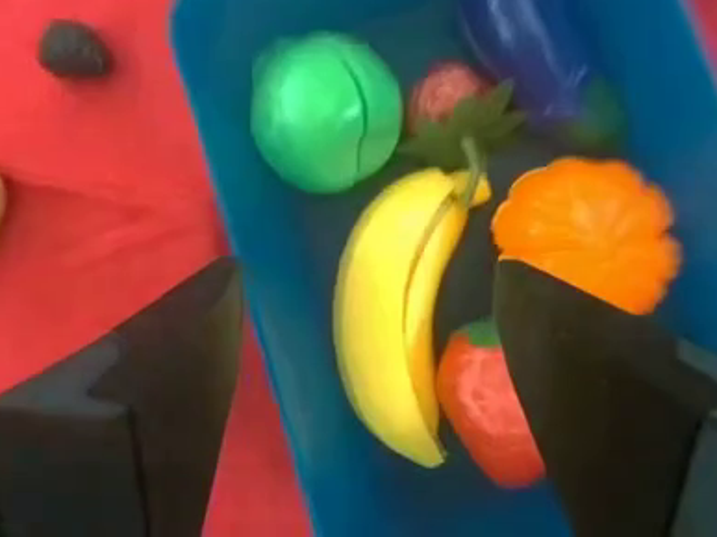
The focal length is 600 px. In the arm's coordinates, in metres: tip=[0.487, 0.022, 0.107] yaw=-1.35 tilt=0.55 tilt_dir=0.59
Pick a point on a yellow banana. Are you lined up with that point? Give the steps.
Yellow banana: pixel (410, 224)
Spot straight below the gripper: (395, 298)
Offset right in the image ≈ 0.005 m
Offset up in the image ≈ 0.023 m
Image right, in the arm's axes = (cos(yaw), sin(yaw)) = (cos(-1.35), sin(-1.35)) = (0.219, -0.976)
Image up, in the arm's axes = (-sin(yaw), cos(yaw)) = (0.976, 0.219)
Move = offset right × image right + offset up × image up = 0.005 × (0.219, -0.976) + 0.023 × (0.976, 0.219) = (0.024, 0.000) m
New position = tip + move = (0.487, 0.022) + (0.024, 0.000) = (0.511, 0.022) m
Length of the move = √(0.024² + 0.000²) = 0.024 m
Lined up (within 0.02 m)? 0.024 ≥ 0.02, so no
